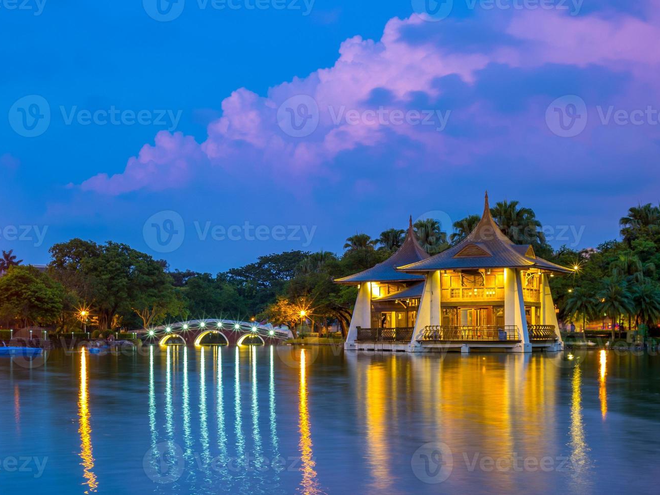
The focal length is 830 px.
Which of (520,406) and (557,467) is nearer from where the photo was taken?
(557,467)

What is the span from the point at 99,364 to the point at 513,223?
139ft

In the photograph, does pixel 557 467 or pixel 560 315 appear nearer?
pixel 557 467

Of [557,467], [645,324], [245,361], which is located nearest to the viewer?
[557,467]

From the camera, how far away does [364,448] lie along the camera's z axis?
1376cm

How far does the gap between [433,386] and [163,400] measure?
885cm

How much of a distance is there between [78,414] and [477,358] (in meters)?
32.2

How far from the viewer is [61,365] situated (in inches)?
1600

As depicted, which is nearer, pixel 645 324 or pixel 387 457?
pixel 387 457

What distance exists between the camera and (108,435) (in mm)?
15311

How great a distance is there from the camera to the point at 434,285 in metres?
57.2

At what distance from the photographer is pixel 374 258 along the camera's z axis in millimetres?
77674

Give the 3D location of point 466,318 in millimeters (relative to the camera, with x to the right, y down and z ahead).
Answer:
(9625, 5026, 58155)

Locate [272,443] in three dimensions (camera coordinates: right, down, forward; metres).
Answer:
(-1.00, 3.39, 14.35)

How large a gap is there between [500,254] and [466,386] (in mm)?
30039

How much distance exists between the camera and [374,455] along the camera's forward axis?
13.1 metres

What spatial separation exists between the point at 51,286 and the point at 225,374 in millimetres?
42229

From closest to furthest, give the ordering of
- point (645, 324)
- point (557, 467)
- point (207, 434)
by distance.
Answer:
point (557, 467) → point (207, 434) → point (645, 324)

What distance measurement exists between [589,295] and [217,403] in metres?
50.5

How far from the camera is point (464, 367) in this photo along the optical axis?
3751 cm

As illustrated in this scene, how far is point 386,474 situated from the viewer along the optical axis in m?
11.6

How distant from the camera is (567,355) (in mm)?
50982

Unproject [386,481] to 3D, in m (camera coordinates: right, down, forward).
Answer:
(0.76, 3.15, 11.17)
